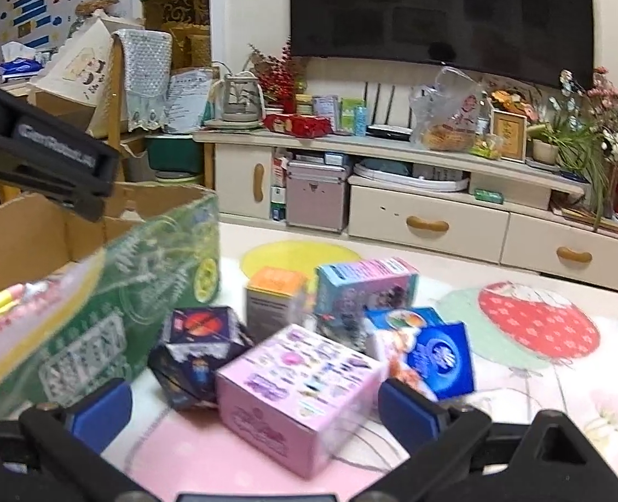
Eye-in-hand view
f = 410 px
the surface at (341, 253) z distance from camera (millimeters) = 462
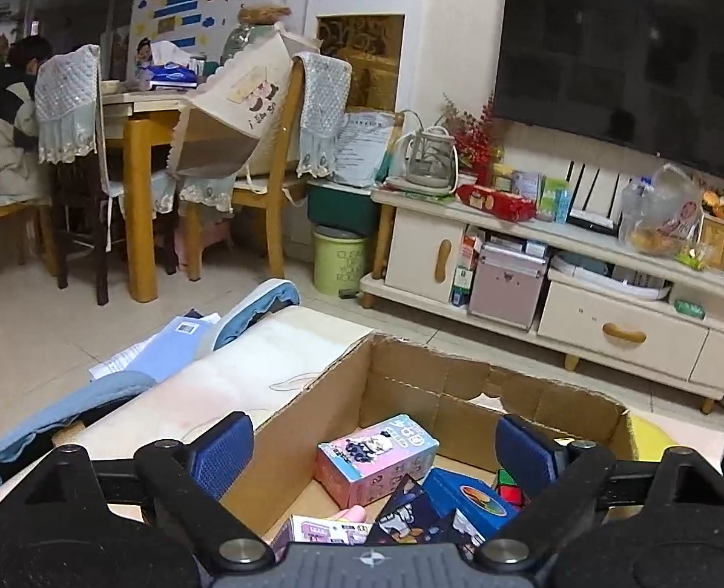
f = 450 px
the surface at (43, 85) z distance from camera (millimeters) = 1073
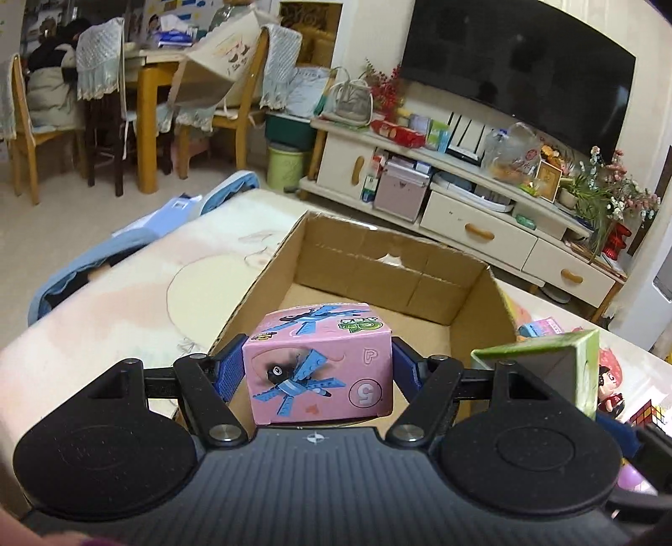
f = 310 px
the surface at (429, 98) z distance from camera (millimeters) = 1275
